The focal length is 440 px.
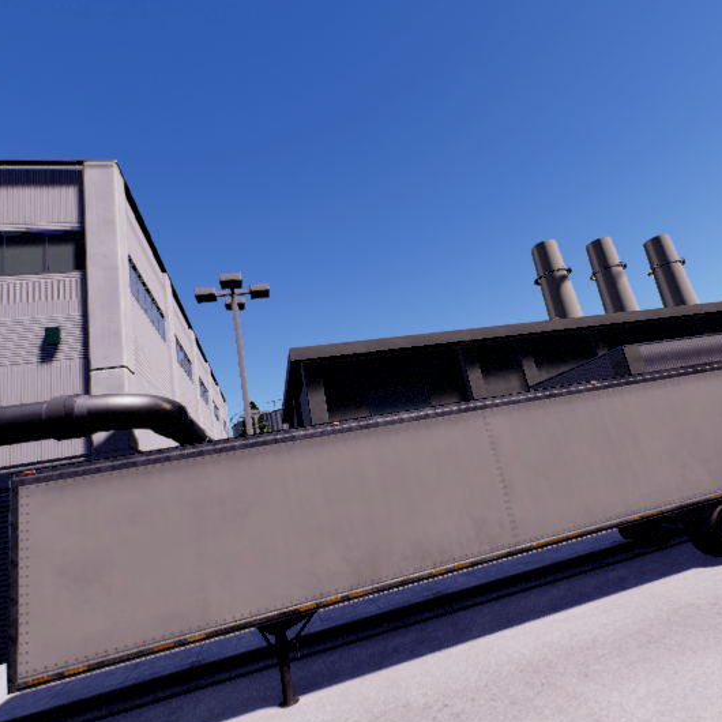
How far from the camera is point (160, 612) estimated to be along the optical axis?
6.36 meters

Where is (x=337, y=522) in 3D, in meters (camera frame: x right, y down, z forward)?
(-0.38, 2.68, 7.17)

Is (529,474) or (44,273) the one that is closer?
(529,474)

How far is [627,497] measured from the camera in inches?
327

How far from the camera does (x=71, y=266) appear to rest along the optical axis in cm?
1465

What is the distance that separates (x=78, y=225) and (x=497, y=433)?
15.0m

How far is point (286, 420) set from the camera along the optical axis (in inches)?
1707

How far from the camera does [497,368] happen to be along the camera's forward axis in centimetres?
2779

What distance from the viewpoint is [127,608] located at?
6305mm

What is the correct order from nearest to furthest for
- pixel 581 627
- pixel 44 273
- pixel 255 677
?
pixel 581 627 → pixel 255 677 → pixel 44 273

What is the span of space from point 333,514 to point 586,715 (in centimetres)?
414

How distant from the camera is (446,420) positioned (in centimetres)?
807

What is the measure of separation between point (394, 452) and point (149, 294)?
53.4 ft

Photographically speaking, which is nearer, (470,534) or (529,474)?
(470,534)

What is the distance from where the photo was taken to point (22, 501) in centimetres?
647

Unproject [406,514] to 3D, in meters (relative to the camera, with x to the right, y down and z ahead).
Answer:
(0.80, 2.65, 7.42)

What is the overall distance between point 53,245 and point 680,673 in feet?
60.7

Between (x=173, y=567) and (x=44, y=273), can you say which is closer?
(x=173, y=567)

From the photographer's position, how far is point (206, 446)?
7.20 metres

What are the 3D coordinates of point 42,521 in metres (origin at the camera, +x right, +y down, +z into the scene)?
(-4.56, 2.32, 6.44)

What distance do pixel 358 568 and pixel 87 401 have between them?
913cm

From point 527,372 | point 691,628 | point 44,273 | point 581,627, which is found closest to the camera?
point 691,628

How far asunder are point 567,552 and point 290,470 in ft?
25.9
